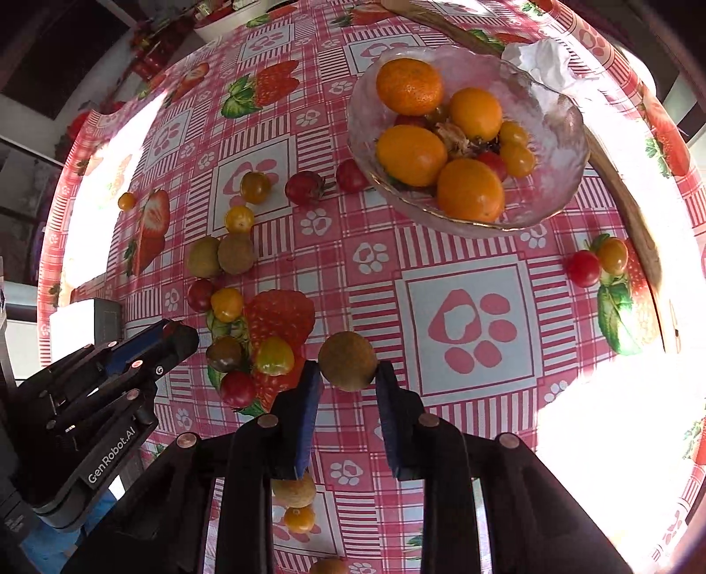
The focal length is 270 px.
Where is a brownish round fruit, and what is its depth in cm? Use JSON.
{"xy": [347, 355], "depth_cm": 10.9}
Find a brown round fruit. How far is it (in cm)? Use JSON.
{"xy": [236, 254], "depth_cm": 15.1}
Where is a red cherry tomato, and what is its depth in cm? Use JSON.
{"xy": [236, 385], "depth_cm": 14.2}
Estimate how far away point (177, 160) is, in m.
0.21
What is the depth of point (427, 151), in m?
0.11
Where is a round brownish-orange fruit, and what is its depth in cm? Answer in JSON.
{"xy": [410, 88], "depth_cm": 10.4}
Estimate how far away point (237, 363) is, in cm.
15.1
